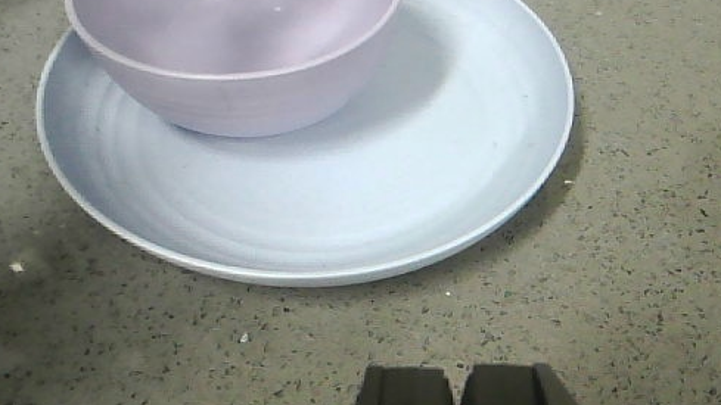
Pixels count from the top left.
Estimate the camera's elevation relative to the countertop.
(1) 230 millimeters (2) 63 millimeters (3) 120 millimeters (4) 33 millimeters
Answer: (1)
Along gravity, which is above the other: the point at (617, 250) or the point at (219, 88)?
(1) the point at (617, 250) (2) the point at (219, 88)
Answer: (2)
